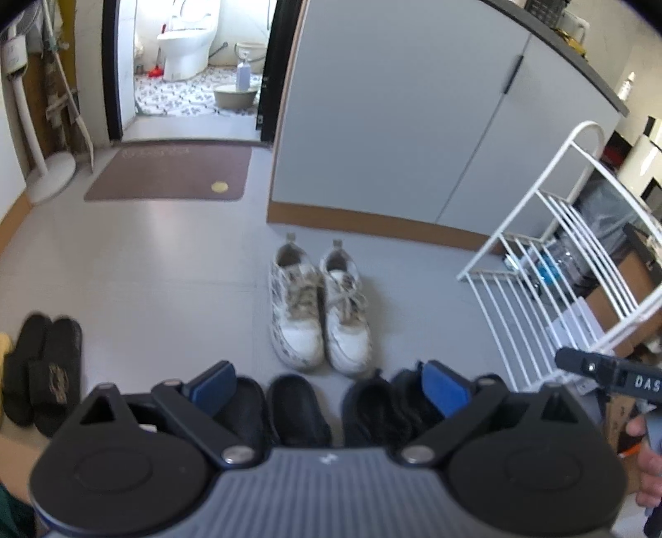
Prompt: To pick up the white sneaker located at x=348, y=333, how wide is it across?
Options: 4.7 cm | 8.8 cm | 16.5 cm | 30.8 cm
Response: 8.8 cm

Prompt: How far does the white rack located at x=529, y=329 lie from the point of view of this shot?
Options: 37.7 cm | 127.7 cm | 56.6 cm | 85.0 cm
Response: 85.0 cm

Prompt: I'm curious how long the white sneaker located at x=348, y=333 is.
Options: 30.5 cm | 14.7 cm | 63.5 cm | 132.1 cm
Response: 30.5 cm

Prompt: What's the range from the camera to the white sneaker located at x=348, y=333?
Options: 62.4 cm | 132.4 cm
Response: 62.4 cm

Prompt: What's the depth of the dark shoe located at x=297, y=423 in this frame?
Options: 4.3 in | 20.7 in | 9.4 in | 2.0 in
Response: 20.7 in

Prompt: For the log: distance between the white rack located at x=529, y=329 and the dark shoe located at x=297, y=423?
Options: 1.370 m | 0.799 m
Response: 0.799 m

